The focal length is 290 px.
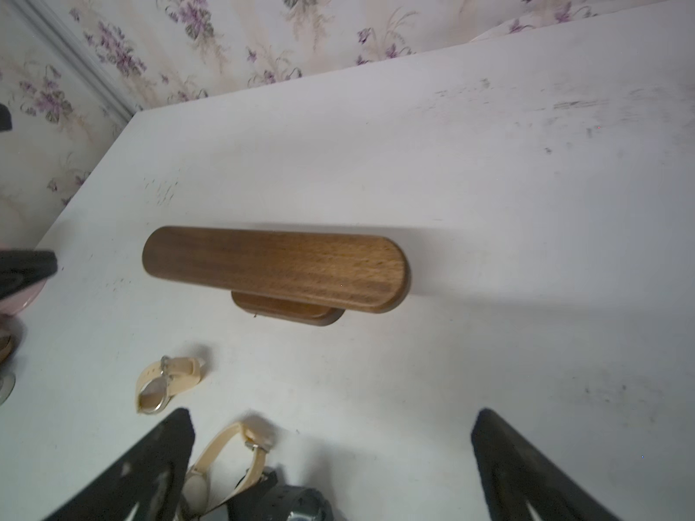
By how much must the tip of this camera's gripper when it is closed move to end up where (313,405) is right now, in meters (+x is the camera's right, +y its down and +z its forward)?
(-0.024, 0.065, 0.153)

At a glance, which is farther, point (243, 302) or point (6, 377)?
point (6, 377)

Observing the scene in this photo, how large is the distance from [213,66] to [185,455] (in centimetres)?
67.7

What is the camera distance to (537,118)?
0.333 metres

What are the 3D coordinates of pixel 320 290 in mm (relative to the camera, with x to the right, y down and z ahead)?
(-20, 19, 206)

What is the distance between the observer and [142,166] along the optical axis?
53.6cm

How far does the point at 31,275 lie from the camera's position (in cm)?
13.5

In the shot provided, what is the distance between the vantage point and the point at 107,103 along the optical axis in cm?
65.6

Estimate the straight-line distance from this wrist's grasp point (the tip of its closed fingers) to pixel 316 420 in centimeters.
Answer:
16.5

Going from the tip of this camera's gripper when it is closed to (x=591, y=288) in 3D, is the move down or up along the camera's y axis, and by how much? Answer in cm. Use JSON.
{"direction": "up", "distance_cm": 3.0}

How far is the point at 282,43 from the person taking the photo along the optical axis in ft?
1.689

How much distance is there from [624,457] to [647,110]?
0.969 feet

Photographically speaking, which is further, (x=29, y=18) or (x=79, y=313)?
(x=29, y=18)

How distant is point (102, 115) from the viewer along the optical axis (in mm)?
652

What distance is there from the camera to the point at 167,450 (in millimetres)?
79

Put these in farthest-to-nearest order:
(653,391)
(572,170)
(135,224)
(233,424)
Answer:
(135,224), (572,170), (233,424), (653,391)

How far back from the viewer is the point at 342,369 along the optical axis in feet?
0.840

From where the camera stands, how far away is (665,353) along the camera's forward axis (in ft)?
0.684

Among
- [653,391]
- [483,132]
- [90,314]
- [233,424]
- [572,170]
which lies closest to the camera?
[653,391]

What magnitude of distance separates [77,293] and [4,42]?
1.621 feet

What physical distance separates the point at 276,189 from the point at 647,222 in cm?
37.1

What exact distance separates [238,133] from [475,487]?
53.1 centimetres

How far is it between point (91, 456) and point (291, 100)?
0.518m

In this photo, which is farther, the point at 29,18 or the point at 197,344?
the point at 29,18

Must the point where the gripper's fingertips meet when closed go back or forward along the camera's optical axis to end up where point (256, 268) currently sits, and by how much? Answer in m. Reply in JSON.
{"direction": "forward", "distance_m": 0.132}

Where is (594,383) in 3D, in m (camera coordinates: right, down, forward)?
(0.165, 0.077, 0.210)

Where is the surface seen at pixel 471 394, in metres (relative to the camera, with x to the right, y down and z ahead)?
(0.090, 0.092, 0.224)
